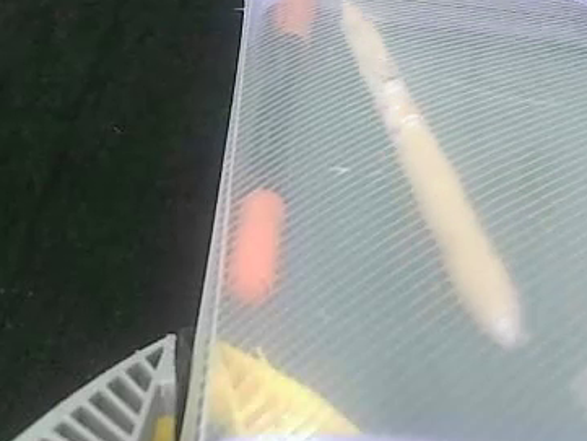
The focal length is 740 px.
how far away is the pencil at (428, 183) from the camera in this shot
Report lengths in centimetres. Approximately 21.8 centimetres.
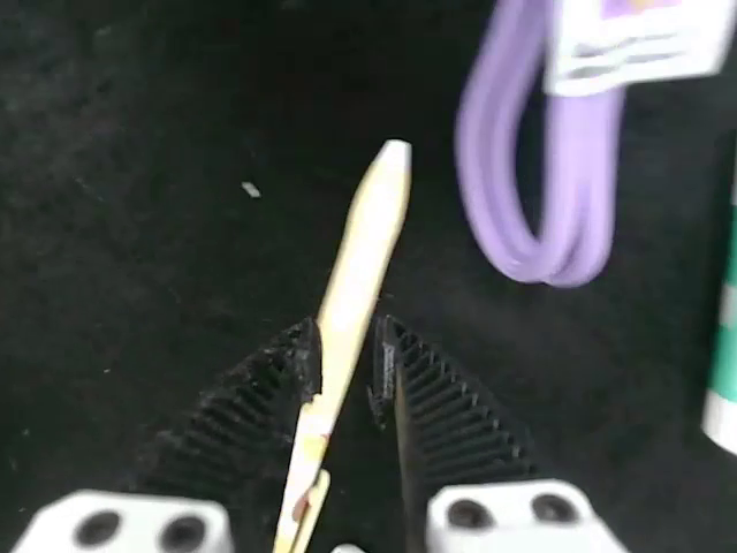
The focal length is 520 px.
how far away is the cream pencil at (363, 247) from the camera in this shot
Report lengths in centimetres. Approximately 12.8 centimetres.
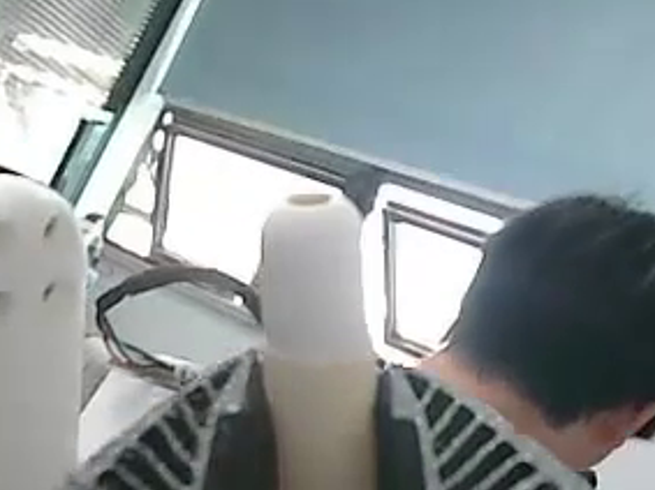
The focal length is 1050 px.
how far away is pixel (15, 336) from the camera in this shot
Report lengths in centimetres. Approximately 16.6 centimetres.
